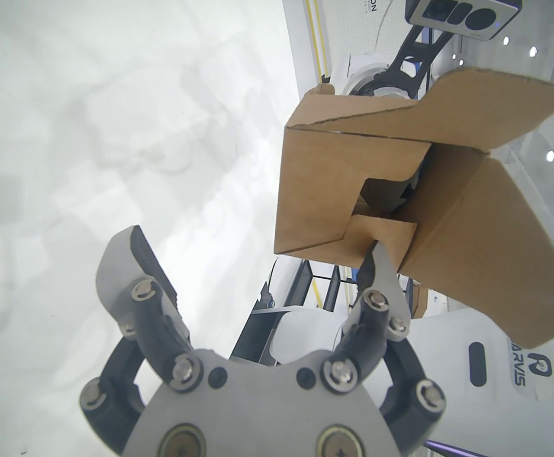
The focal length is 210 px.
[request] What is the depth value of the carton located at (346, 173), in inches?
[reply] 3.6 inches
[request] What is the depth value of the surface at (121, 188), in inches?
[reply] 8.1 inches
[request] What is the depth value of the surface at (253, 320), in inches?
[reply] 31.3 inches
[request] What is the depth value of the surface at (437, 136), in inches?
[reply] 2.9 inches
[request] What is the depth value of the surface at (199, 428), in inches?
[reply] 1.8 inches
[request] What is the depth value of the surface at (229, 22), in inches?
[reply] 12.1 inches
